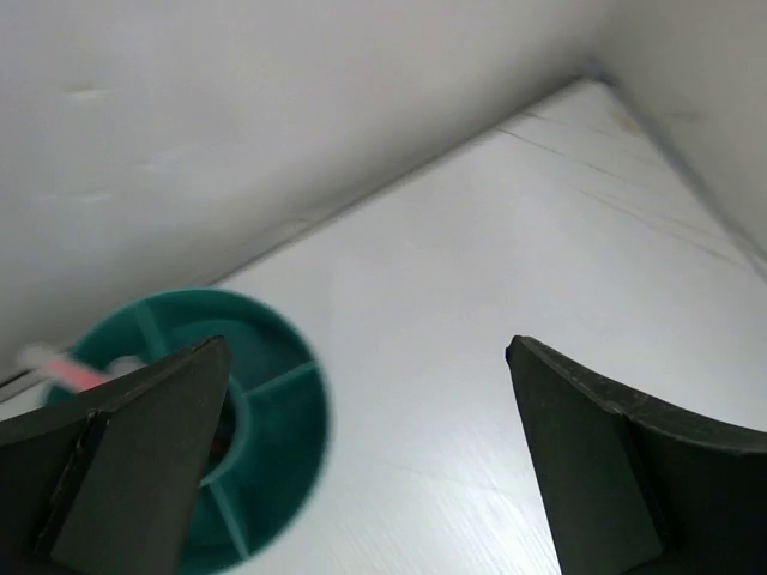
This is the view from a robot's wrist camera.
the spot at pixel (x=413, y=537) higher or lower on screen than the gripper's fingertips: lower
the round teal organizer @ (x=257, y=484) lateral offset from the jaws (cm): left by 7.9
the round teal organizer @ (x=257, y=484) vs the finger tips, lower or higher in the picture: lower
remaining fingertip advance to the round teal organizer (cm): 1.4
